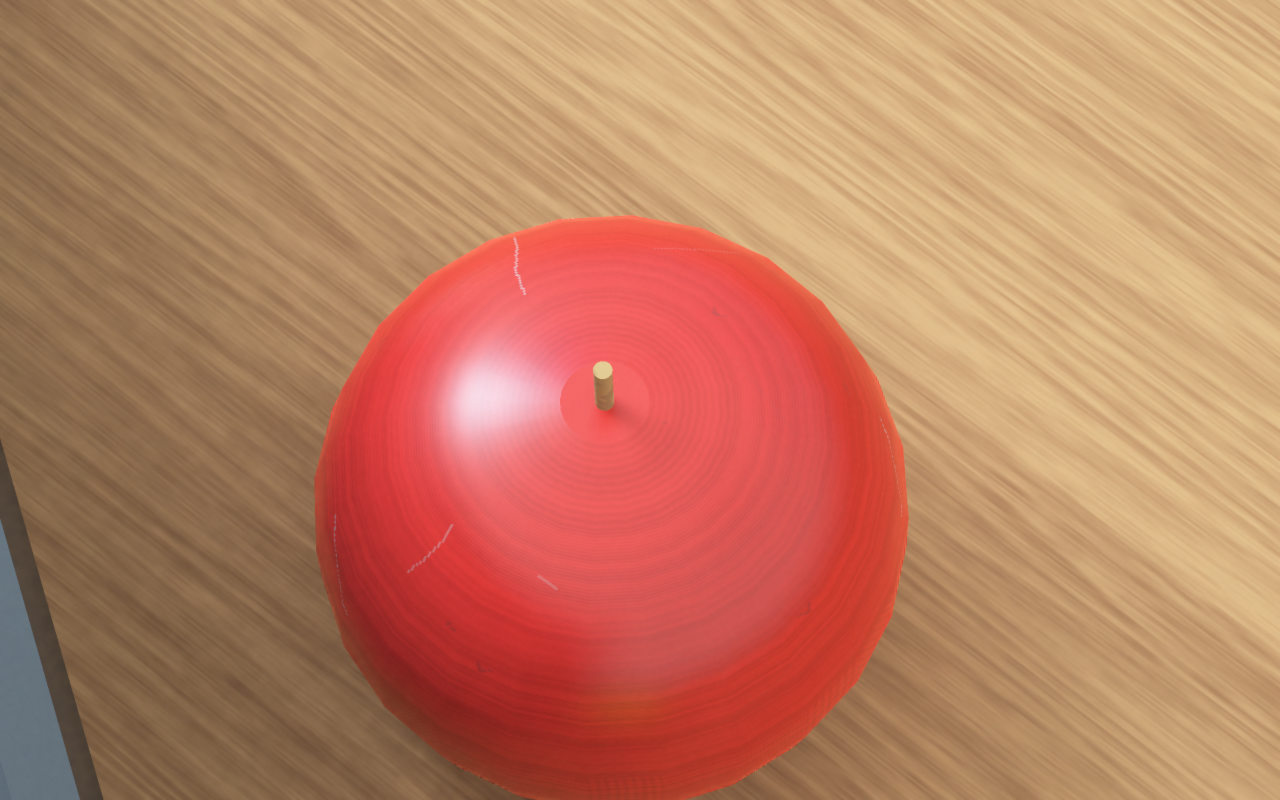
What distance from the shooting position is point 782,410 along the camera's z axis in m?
0.654

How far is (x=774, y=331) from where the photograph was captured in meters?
0.661

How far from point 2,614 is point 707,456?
0.104 meters

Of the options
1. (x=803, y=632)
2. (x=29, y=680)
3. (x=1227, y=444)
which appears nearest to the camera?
(x=29, y=680)

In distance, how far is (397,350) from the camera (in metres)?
0.666

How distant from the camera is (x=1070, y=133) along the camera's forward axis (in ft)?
2.453

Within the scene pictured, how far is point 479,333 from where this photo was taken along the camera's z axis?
2.158 ft

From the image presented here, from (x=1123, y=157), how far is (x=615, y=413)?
129 millimetres

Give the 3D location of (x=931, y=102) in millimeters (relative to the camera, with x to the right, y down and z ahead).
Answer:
(44, -45, 750)

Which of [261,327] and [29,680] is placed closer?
[29,680]

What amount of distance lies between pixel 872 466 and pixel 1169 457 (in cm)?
7.7

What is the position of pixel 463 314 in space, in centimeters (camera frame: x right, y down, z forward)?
(-2.4, -1.1, 66.2)

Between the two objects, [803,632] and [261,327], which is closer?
[803,632]

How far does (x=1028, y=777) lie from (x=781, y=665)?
6.5cm

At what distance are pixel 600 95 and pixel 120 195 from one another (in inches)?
2.91

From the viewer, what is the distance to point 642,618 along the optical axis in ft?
2.119

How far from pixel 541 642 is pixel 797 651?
0.035m

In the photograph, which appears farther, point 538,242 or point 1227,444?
point 1227,444

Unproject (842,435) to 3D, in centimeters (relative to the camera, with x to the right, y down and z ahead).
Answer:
(2.7, 0.5, 66.0)

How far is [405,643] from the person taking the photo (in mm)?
658

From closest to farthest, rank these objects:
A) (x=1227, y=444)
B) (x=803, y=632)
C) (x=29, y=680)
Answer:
(x=29, y=680), (x=803, y=632), (x=1227, y=444)

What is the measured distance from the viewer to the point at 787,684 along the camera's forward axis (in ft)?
2.162

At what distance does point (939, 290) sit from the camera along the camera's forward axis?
738 millimetres
